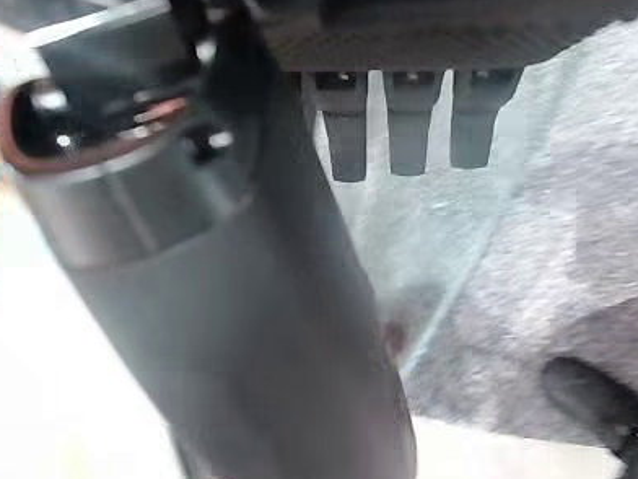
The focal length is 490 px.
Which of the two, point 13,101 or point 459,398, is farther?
point 459,398

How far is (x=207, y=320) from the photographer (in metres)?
0.07

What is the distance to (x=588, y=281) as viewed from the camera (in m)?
0.57

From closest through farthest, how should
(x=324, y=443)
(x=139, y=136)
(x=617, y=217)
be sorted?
1. (x=139, y=136)
2. (x=324, y=443)
3. (x=617, y=217)

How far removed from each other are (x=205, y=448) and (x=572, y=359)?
61.7cm

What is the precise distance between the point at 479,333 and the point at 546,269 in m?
0.13

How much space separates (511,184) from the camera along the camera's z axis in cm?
44.4

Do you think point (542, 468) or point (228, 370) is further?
point (542, 468)

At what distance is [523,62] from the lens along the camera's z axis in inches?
2.90

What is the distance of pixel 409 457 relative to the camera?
11.1 cm

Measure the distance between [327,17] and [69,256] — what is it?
0.04 metres

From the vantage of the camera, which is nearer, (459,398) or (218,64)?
(218,64)

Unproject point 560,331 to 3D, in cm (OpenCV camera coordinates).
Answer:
(30.0, 11.3, 59.5)

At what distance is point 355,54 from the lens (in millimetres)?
78

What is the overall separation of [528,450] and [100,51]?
2.368 feet

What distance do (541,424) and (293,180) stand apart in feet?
2.22

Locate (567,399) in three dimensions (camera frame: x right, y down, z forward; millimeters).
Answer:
(298, 192, 581)

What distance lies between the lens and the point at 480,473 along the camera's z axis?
0.69m

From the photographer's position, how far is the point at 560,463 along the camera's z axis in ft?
2.02

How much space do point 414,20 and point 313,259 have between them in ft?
0.12

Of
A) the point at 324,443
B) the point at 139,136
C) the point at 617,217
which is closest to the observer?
the point at 139,136

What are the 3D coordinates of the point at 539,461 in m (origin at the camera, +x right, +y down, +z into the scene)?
(0.286, 0.286, 0.635)

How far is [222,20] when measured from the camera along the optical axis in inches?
2.27
